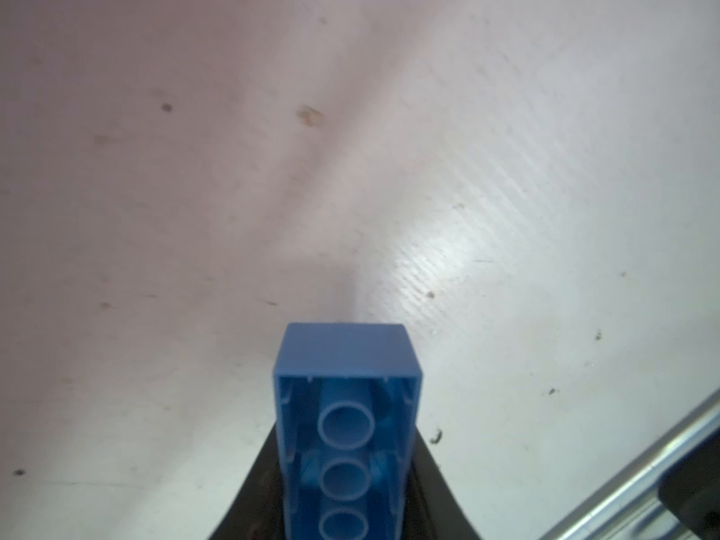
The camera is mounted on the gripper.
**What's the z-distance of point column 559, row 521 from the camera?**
5.7in

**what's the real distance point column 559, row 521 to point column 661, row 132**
6.1in

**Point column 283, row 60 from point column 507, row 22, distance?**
2.6in

